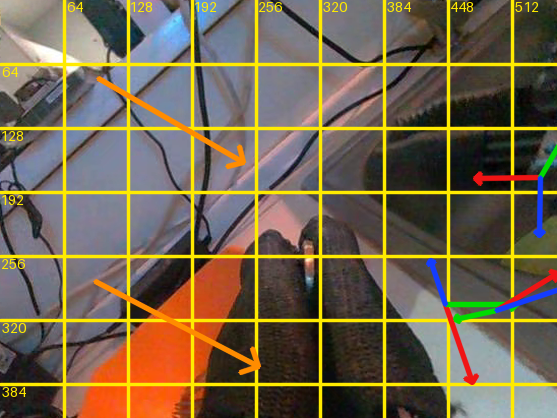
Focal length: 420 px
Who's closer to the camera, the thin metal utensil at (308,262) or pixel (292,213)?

the thin metal utensil at (308,262)

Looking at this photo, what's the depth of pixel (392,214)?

0.341 m

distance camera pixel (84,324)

0.534 m

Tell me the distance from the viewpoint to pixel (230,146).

0.516 m

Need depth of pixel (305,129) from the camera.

0.541 m

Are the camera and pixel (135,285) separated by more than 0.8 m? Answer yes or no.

no

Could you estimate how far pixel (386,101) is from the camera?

0.517 m

